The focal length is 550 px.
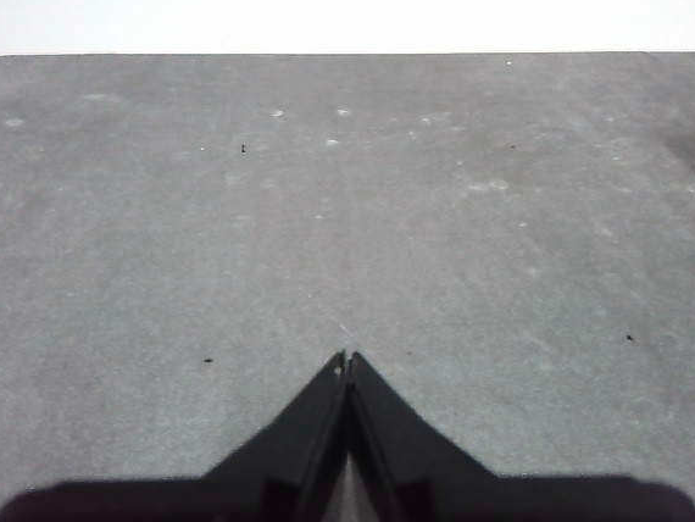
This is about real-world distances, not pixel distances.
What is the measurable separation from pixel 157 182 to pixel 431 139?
0.236m

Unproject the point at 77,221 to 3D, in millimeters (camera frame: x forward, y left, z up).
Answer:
(374, 181, 27)

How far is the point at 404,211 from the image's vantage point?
15.47 inches

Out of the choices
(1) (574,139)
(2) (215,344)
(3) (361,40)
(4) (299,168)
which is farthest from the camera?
(3) (361,40)

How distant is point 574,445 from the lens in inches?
9.37

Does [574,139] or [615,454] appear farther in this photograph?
[574,139]

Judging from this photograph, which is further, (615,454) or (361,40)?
(361,40)

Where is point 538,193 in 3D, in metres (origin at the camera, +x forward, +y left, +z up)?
(0.418, -0.144, 0.051)

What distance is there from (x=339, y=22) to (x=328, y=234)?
42.2 cm

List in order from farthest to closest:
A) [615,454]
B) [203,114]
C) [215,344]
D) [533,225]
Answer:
[203,114]
[533,225]
[215,344]
[615,454]

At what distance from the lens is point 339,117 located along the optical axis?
533 millimetres

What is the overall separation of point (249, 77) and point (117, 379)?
44.5 cm

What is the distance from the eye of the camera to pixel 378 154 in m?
0.471

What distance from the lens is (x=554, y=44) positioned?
72.2 centimetres

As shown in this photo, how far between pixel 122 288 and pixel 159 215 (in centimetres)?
8.0

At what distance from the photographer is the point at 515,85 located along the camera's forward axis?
614 mm

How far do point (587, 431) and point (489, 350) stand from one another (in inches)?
2.28

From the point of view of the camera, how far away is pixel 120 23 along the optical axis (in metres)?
0.666

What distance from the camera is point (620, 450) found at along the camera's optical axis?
0.236 meters

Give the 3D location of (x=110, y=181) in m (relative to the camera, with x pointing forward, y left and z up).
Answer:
(0.420, 0.179, 0.061)

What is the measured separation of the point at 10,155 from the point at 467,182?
36.9cm

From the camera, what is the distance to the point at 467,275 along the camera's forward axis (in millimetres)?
333

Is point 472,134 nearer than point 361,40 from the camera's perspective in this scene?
Yes
